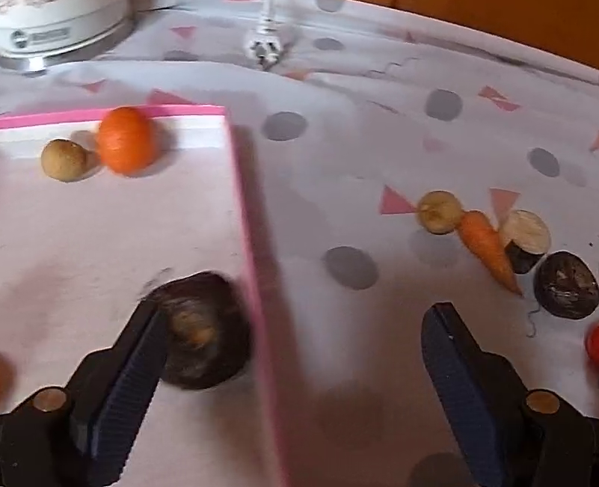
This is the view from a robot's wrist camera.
### How far from the camera would you say the pink-rimmed tray located at [180, 212] is?
244 millimetres.

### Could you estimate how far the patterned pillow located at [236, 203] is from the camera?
Patterned pillow not visible.

### How much more distant than the surface at [412, 179] is the surface at [336, 40]?
120 millimetres.

### camera to the small tan fruit located at [65, 159] distance pls
237 millimetres.

### Is it more than 93 millimetres from the camera to the surface at [39, 267]?
Yes.

### Find a dark round fruit and give the pixel.
[203, 330]

